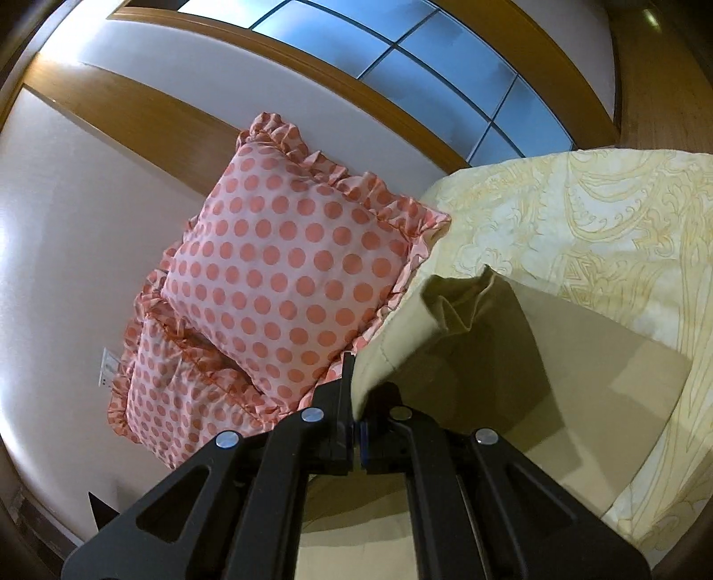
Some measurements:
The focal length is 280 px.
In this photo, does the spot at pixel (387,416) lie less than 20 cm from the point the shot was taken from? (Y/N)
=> Y
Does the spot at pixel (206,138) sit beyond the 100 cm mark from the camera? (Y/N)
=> N
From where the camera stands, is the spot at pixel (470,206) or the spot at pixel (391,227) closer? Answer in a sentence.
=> I'd say the spot at pixel (470,206).
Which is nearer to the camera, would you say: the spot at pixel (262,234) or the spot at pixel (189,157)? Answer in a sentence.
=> It's the spot at pixel (262,234).
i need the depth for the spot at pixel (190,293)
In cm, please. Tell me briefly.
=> 45.7 cm or so.
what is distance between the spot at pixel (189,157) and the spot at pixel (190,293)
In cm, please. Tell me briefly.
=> Just about 33.2 cm.
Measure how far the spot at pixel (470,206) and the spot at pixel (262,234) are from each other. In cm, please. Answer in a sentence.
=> They're about 32.1 cm apart.
